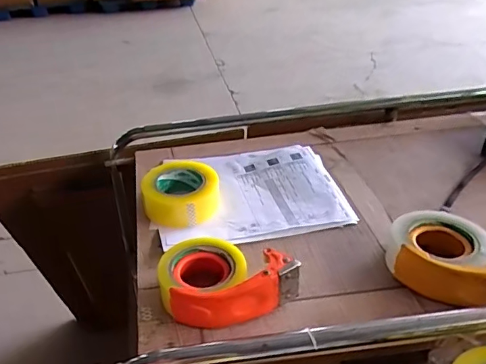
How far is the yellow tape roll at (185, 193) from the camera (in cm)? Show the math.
Endpoints: (140, 193), (220, 193)
Actual span ~ 13.0 cm
Apparent span = 220 - 140 = 80 px
Focal length ~ 460 px
Distance = focal length * actual span / apparent span = 460 * 13.0 / 80 = 74.8 cm
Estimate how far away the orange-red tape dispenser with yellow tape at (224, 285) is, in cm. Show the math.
Endpoints: (158, 282), (299, 282)
Actual span ~ 17.9 cm
Apparent span = 299 - 158 = 141 px
Distance = focal length * actual span / apparent span = 460 * 17.9 / 141 = 58.4 cm
